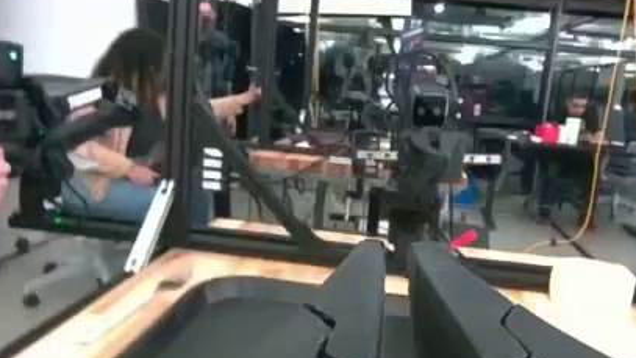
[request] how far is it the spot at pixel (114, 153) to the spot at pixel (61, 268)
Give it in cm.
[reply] 93.9
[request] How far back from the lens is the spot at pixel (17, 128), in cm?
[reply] 77.9
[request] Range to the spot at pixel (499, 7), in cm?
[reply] 409.1
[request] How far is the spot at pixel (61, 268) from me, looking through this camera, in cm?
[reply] 262.1
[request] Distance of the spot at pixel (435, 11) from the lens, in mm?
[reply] 4216
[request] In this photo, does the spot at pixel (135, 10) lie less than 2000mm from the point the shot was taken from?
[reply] No.
